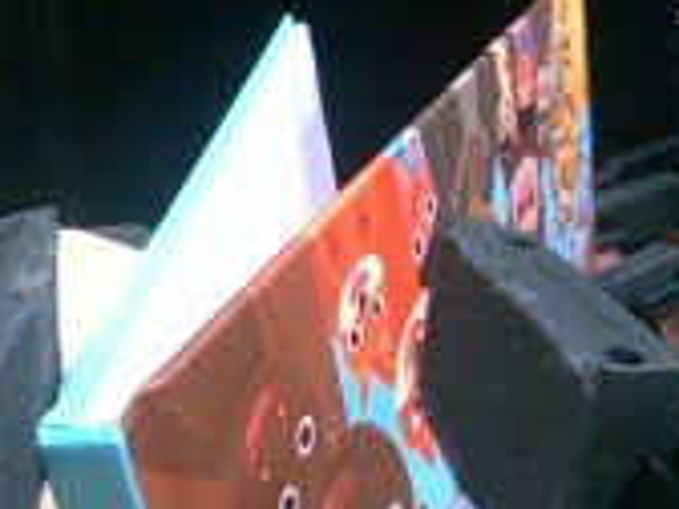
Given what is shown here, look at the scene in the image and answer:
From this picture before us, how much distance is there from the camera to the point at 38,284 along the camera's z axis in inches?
3.32

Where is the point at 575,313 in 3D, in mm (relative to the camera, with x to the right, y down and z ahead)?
(21, 5, 85)

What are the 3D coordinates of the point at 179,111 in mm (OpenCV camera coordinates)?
(-275, -246, 1483)

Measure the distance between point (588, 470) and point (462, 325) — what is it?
0.024 metres

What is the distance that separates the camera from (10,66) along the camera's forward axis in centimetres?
145.7

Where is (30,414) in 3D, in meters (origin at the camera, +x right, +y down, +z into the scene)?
(-0.029, 0.015, 0.079)

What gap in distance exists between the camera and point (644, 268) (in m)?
0.299

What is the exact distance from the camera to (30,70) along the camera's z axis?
146.8 centimetres

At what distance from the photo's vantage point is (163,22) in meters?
1.454

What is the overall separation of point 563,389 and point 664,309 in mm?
241

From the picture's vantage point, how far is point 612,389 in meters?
0.075

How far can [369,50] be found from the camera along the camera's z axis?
131.9cm

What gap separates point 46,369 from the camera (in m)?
0.086

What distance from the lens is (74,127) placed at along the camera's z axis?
4.763 ft

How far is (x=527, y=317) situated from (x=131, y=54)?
146.5 cm

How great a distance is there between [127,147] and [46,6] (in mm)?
275
